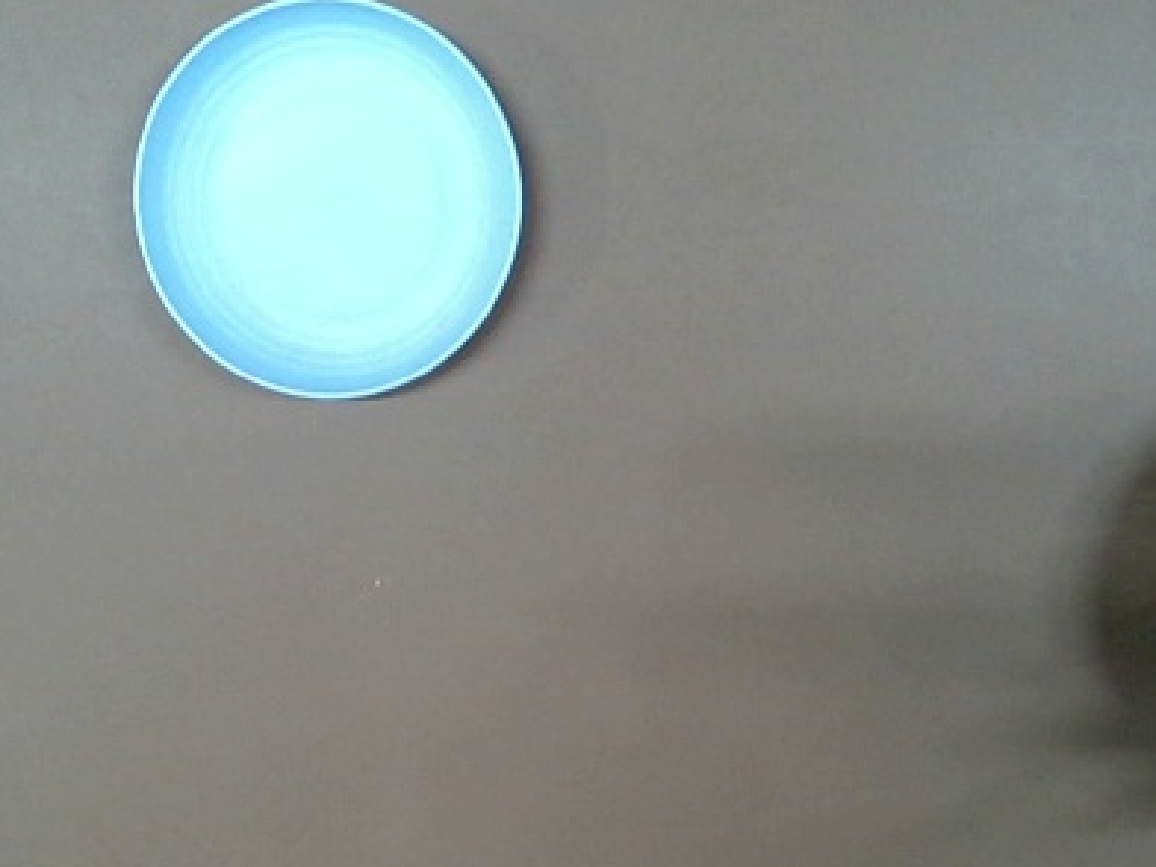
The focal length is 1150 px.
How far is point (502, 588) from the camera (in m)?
0.639
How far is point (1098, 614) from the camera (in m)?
0.625
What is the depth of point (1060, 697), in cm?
63.5
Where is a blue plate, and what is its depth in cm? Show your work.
Pixel: (328, 166)
Endpoints: (134, 196), (520, 196)
Apparent size = 520 − 134 = 386 px
Real size ≈ 19.8 cm
Distance from the camera = focal length × real size ÷ apparent size = 1150 × 19.8 ÷ 386 = 59.0 cm
